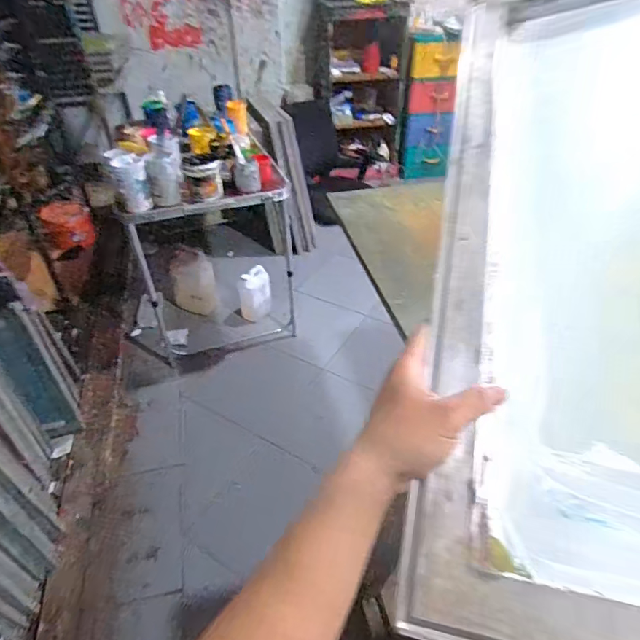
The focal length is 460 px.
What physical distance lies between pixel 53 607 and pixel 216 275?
136.7 cm

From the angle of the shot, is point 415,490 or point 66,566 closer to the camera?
point 415,490

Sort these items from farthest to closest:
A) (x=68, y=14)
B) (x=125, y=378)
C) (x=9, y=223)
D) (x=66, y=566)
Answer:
1. (x=68, y=14)
2. (x=9, y=223)
3. (x=125, y=378)
4. (x=66, y=566)

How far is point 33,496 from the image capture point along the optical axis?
44.97 inches

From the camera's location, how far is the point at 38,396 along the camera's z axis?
4.671 ft

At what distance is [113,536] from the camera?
1.361 m

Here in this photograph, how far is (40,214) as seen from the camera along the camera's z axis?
7.585 feet

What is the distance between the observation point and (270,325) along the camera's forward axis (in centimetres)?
207.4

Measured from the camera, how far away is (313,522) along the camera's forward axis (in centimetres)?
27.8

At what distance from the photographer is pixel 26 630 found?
3.533ft

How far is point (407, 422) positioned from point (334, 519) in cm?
7.3

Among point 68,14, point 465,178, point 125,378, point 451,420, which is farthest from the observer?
point 68,14

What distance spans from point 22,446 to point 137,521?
39.9cm

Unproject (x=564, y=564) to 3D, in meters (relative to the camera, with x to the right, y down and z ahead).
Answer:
(0.141, 0.141, 0.266)

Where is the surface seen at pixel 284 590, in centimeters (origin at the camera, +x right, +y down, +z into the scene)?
(-2.1, 15.8, 27.0)

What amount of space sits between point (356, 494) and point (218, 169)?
56.96 inches

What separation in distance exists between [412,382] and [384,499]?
75 millimetres

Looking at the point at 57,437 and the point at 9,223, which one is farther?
the point at 9,223

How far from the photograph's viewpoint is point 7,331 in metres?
1.330

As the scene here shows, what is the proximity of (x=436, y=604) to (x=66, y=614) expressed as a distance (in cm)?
125.2

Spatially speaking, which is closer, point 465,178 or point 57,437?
point 465,178

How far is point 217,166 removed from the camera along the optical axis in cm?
153.4

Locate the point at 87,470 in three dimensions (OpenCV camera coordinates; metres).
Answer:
(-0.714, 0.463, 1.422)
